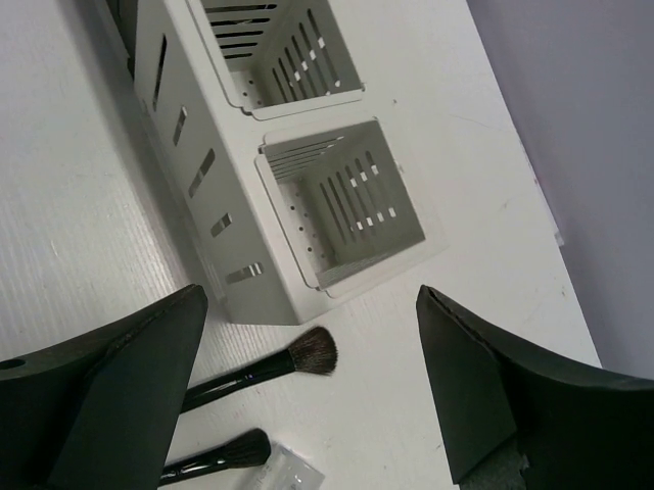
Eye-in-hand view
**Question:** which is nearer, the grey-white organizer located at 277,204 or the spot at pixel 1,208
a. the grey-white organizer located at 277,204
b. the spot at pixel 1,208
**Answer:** a

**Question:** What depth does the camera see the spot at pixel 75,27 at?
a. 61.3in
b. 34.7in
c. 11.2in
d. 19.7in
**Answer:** c

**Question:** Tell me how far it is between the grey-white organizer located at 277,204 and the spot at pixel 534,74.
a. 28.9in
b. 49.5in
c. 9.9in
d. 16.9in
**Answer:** d

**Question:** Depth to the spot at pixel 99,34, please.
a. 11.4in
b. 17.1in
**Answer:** a

